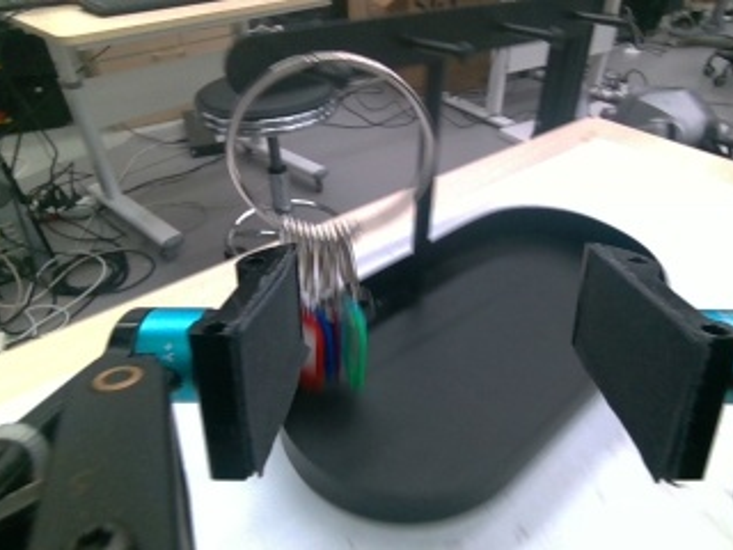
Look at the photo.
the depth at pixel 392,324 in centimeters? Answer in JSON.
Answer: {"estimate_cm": 34.4}
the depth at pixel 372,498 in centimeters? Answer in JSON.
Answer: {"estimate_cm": 22.5}
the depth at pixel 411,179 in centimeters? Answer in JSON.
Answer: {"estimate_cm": 187.0}
